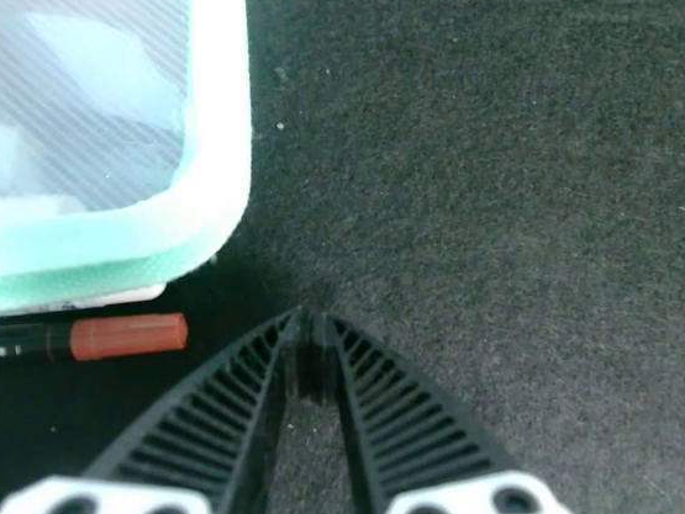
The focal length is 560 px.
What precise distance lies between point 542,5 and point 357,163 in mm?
82

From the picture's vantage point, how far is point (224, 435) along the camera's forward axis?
9.5 centimetres

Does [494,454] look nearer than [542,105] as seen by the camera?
Yes

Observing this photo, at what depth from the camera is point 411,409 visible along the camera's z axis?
0.100m

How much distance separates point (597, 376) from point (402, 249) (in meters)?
0.067

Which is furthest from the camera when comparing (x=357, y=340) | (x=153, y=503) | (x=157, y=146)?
(x=157, y=146)

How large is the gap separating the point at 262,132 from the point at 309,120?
15mm

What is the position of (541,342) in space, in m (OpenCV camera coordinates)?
(0.058, 0.025, 0.168)

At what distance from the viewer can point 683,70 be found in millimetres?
183

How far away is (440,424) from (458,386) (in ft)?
0.230

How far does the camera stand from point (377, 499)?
0.273 feet

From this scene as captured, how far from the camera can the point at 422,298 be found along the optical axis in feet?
0.549

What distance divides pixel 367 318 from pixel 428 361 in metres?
0.022

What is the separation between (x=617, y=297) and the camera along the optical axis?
0.171m

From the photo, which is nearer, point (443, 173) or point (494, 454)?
point (494, 454)

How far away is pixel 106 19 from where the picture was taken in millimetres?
174

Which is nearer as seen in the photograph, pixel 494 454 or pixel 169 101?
pixel 494 454

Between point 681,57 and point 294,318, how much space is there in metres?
0.156

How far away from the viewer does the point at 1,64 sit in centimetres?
17.0

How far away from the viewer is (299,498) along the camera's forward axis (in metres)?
0.159

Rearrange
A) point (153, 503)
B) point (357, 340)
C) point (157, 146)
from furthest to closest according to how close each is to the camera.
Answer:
point (157, 146)
point (357, 340)
point (153, 503)

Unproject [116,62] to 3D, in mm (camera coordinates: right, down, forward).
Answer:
(-70, -61, 172)

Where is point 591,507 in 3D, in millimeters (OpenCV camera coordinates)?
(70, 70, 161)
